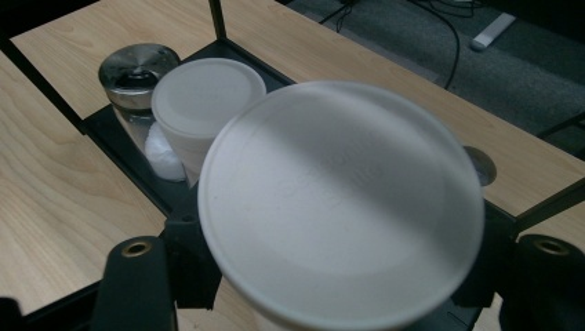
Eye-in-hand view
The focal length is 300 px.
Prompt: Which is the more faraway one, the surface at [115, 28] or the surface at [440, 112]?
Response: The surface at [115, 28]

Prompt: Can you tell me which is farther away, the surface at [567, 58] or the surface at [558, 145]?
Response: The surface at [567, 58]

Prompt: The surface at [454, 32] — depth?
Response: 165.0 centimetres

Prompt: Report the depth value at the surface at [39, 108].
Response: 33.2 centimetres

Prompt: From this vantage point, how far off is the surface at [326, 226]?
Response: 6.9 centimetres

Prompt: In three-dimensional space, how far apart are the surface at [567, 58] and the surface at [440, 112]?
Response: 182.1 centimetres

